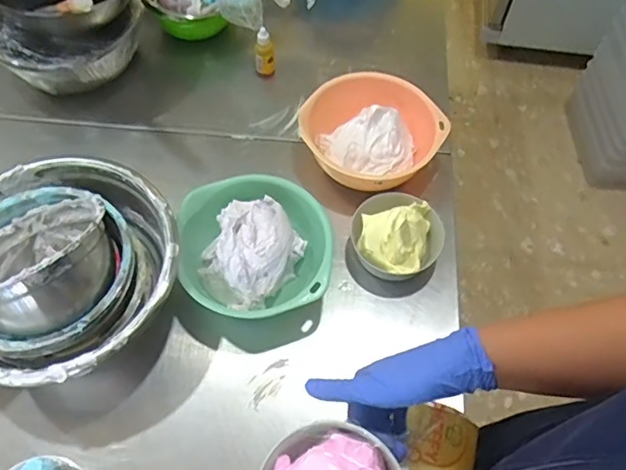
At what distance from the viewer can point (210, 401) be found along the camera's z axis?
0.624 meters

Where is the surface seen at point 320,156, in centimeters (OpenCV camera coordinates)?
(1.1, -10.4, 72.5)

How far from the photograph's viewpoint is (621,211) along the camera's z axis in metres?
1.645

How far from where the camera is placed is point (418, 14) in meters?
0.927

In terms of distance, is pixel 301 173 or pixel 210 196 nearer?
pixel 210 196

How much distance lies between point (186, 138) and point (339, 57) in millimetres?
298

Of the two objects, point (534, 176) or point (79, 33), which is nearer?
point (79, 33)

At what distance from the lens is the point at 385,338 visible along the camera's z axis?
0.680 meters

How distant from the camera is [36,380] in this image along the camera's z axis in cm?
53.2

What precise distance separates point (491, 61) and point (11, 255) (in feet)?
5.526

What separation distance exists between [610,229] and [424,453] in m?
1.381

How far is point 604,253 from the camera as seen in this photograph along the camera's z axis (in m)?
1.518

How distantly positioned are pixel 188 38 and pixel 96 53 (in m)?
0.162

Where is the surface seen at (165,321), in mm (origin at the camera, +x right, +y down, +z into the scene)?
(-186, 109, 694)

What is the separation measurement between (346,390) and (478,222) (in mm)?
1212

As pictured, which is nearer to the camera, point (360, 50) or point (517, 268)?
point (360, 50)

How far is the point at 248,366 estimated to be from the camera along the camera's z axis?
64.9 cm

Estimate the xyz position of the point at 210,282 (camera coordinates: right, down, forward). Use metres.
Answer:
(-0.125, 0.058, 0.665)

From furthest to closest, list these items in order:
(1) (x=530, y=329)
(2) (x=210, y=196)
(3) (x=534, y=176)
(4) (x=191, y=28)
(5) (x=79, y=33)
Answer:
(3) (x=534, y=176) → (4) (x=191, y=28) → (5) (x=79, y=33) → (2) (x=210, y=196) → (1) (x=530, y=329)

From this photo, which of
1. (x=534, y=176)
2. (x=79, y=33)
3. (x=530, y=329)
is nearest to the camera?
(x=530, y=329)

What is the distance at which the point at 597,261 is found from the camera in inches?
59.57

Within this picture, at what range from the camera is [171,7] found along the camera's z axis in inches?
33.67

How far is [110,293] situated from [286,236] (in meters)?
0.208
